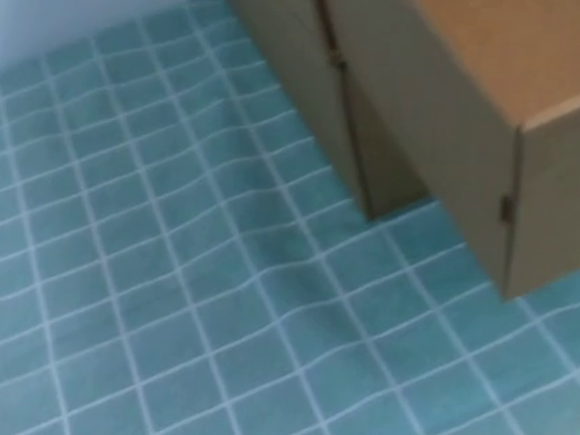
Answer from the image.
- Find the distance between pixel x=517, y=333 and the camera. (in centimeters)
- The camera is 48.0 centimeters from pixel x=517, y=333.
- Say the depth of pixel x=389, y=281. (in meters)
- Roughly 0.524 meters from the viewpoint.
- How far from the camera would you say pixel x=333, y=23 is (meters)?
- 0.431 meters.
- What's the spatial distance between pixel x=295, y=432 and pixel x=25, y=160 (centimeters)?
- It comes to 34.6 centimeters.
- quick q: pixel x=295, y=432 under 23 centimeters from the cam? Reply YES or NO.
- NO
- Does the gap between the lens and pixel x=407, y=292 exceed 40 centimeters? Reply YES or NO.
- YES
